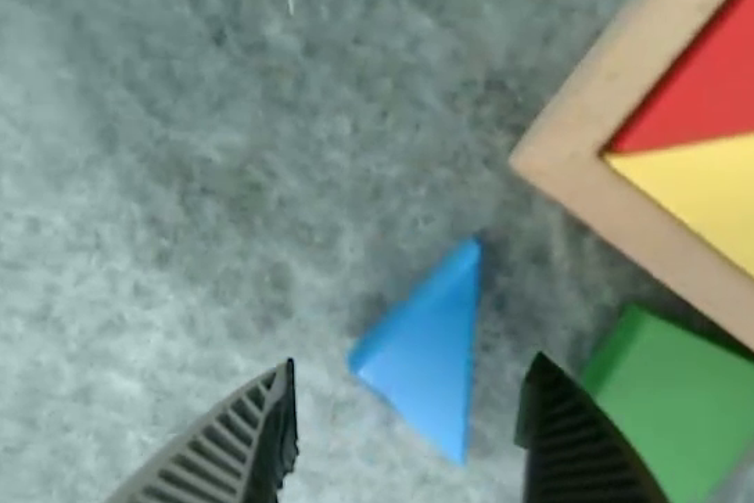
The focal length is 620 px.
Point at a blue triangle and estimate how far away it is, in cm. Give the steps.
Pixel: (431, 344)
Endpoints: (358, 341), (472, 350)
Apparent size = √((472 − 358)² + (350 − 341)²) = 114 px
Actual size ≈ 2.4 cm
Distance from the camera = focal length × actual size ÷ apparent size = 620 × 2.4 ÷ 114 = 13.1 cm
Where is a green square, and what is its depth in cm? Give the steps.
Pixel: (675, 405)
Endpoints: (605, 337), (744, 454)
Apparent size = √((744 − 605)² + (454 − 337)²) = 182 px
Actual size ≈ 3.7 cm
Distance from the camera = focal length × actual size ÷ apparent size = 620 × 3.7 ÷ 182 = 12.6 cm
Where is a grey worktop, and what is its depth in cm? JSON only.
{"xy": [88, 148], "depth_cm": 11.8}
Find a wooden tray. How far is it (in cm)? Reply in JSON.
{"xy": [588, 176], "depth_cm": 10.8}
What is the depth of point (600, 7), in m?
0.11
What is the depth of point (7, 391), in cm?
13.9
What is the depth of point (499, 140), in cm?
11.5
